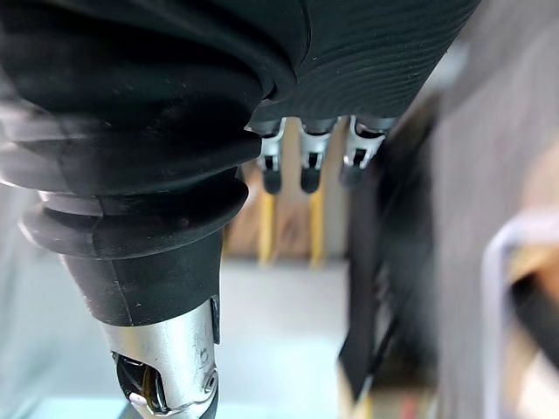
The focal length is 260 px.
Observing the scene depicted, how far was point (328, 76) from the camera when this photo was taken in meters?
0.07

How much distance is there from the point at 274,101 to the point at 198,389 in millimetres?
103

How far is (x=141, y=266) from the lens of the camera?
0.07m

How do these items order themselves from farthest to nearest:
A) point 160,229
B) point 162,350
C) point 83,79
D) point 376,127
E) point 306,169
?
point 306,169 → point 376,127 → point 162,350 → point 160,229 → point 83,79

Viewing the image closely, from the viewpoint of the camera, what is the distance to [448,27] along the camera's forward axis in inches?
2.31

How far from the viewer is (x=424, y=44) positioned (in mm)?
63

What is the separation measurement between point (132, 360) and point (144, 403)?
0.062ft

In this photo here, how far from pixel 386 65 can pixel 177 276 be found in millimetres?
82

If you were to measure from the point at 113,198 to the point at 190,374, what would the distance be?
0.07 m

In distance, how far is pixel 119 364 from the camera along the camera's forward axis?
0.09 m

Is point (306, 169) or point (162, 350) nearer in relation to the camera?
point (162, 350)

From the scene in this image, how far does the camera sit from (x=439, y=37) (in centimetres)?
6.1

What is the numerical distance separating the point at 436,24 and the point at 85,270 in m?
0.10

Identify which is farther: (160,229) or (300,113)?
(300,113)

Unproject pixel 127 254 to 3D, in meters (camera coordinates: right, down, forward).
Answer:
(-0.033, 0.008, 0.061)

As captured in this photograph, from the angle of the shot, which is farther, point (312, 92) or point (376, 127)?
point (376, 127)

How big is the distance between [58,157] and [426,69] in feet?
0.30

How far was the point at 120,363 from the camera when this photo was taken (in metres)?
0.09

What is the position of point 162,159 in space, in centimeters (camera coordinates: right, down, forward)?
(-2.2, -1.2, 5.2)

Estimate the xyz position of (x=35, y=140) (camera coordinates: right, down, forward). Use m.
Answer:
(-0.045, -0.015, 0.050)

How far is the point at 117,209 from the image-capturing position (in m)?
0.06

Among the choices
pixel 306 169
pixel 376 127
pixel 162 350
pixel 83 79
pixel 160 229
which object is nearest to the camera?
pixel 83 79

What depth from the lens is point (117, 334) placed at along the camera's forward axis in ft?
0.26
